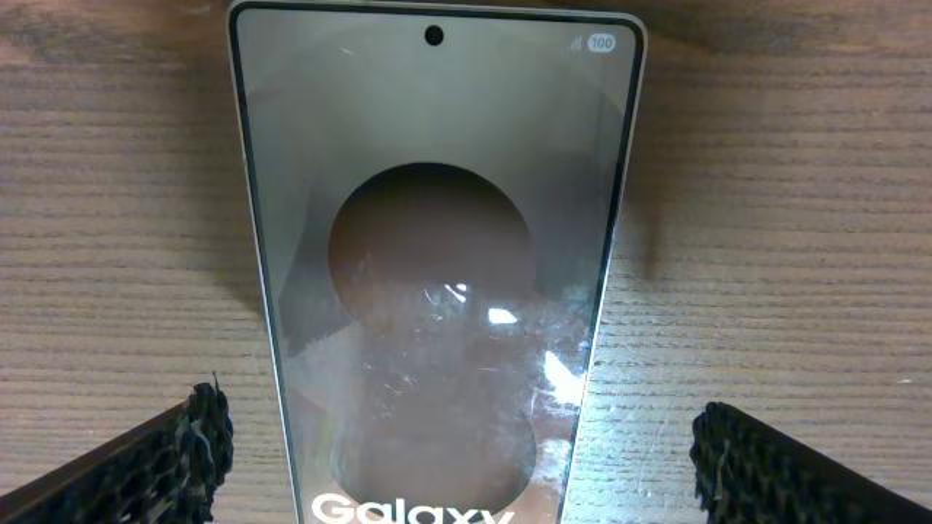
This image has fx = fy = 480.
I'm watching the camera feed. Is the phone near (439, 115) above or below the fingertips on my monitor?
above
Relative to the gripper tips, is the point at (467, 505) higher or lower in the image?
lower
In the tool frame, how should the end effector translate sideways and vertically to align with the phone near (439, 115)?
left: 0.2 in, up: 2.3 in
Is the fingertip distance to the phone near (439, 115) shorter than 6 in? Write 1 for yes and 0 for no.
1
